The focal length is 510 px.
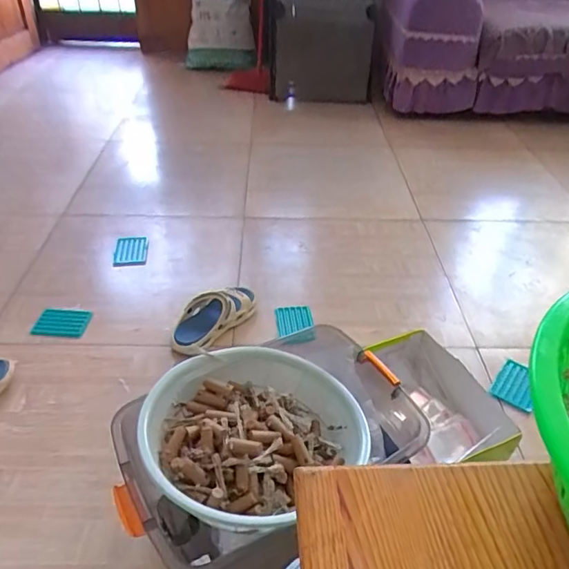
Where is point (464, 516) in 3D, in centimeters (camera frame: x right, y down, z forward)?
(13.1, 16.9, 37.2)

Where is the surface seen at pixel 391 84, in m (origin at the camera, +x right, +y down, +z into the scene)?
(0.438, -0.821, 2.099)

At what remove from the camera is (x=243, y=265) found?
4.887ft

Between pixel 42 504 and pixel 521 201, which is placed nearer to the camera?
pixel 42 504

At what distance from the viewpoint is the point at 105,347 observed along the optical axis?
121.9cm

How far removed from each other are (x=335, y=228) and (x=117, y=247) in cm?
66.7

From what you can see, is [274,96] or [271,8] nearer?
[271,8]

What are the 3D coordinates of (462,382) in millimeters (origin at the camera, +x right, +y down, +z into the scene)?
(382, 211, 1096)

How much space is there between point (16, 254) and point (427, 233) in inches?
47.63

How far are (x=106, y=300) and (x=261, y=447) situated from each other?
0.795 meters

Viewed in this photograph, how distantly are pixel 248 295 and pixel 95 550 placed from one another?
64.9 centimetres

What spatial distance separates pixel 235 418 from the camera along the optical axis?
0.783m

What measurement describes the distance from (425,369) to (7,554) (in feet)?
2.790

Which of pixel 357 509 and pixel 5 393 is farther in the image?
pixel 5 393

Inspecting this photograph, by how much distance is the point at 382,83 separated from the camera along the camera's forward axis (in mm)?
2147

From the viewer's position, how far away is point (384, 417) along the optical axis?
3.449 ft

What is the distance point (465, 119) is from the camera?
83.97 inches

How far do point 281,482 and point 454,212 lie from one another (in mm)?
1267

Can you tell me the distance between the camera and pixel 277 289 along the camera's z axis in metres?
1.395

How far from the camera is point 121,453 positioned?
765 mm

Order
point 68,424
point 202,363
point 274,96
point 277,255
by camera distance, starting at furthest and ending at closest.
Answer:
point 274,96 → point 277,255 → point 68,424 → point 202,363

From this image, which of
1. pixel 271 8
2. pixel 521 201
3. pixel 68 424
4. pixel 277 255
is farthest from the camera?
pixel 271 8

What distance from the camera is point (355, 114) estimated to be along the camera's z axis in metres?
2.217
